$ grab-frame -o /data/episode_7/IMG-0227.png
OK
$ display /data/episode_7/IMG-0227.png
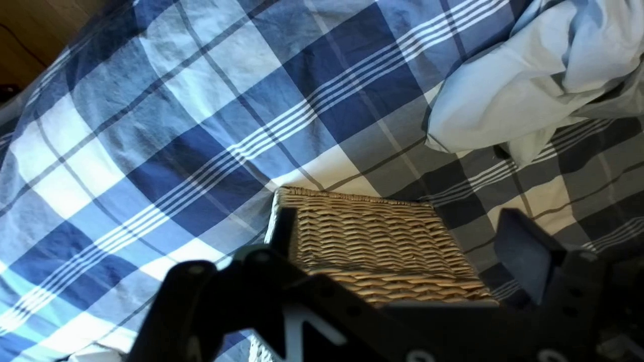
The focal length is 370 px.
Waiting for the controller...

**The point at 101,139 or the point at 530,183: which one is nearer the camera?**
point at 101,139

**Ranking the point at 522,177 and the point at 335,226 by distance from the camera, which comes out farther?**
point at 522,177

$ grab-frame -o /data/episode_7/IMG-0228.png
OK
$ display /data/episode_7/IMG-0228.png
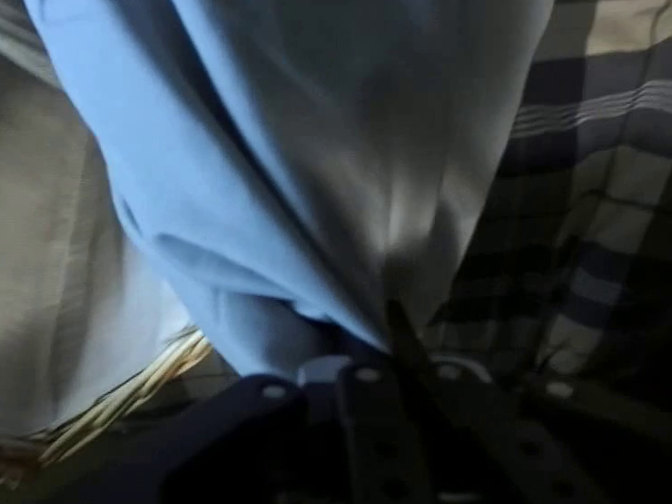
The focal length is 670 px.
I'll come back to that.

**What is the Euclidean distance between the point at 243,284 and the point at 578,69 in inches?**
33

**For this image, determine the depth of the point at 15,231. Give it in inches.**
21

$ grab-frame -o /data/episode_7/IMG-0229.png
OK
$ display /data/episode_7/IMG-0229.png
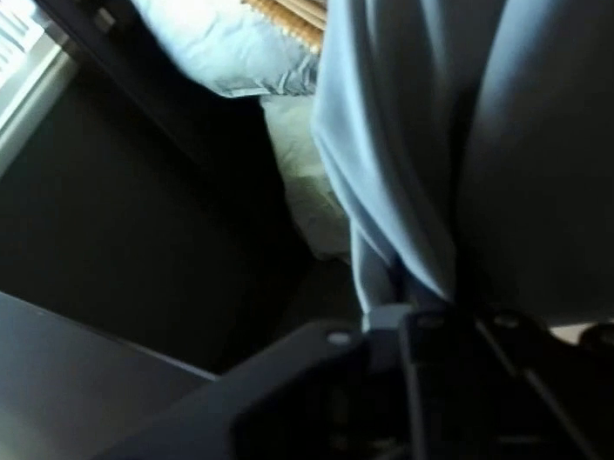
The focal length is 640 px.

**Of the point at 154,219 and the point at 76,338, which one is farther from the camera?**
point at 154,219

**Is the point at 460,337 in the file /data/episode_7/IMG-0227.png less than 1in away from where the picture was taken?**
No

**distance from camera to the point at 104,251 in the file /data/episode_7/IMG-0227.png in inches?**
27

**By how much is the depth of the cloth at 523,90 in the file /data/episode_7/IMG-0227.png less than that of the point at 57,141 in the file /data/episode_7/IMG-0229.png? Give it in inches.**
24

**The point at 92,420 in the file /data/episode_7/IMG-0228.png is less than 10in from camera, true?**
No

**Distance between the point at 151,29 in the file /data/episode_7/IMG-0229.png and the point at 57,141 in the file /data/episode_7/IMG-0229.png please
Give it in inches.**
11

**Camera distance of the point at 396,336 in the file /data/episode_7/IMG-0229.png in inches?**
5

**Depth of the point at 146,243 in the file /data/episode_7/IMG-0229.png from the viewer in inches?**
50

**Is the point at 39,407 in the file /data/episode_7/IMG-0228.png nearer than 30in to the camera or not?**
Yes

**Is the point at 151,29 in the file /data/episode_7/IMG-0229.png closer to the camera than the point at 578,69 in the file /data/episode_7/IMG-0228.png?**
No

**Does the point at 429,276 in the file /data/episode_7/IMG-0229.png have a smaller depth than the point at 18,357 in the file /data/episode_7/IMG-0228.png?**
Yes

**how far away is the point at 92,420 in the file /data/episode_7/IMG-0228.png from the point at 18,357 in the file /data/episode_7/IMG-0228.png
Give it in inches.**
3

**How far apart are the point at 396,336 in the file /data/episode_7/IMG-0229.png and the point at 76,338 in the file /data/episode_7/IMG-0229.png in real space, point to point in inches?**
12

